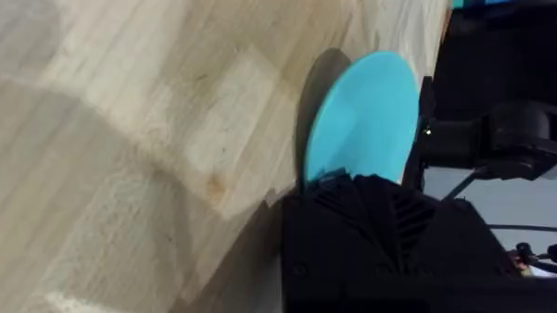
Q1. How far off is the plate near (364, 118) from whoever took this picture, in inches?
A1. 8 in

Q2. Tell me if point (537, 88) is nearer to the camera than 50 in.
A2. No

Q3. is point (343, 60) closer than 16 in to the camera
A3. Yes

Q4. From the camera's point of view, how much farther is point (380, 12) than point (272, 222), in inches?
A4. 5 in

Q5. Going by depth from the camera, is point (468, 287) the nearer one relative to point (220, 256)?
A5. Yes

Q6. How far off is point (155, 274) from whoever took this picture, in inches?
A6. 4 in

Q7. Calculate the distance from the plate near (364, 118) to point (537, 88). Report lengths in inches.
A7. 76 in

